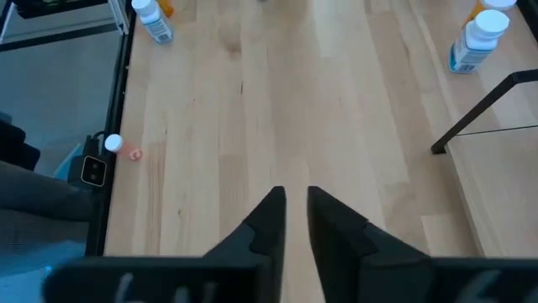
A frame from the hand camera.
To get the labelled white bottle seen at (x=475, y=45) centred in the shot as soon as possible, should the camera turn right or left?
right
Two claims: the labelled white bottle seen at (x=475, y=45) is to the left of the small bottle seen at (x=116, y=144), or the labelled white bottle seen at (x=475, y=45) is to the right of the small bottle seen at (x=116, y=144), from the camera's view. Which direction appears in the true claim: left or right?
right
Moving the small bottle seen at (x=116, y=144) which way, left or right, would make it more off-centre in the picture?
left
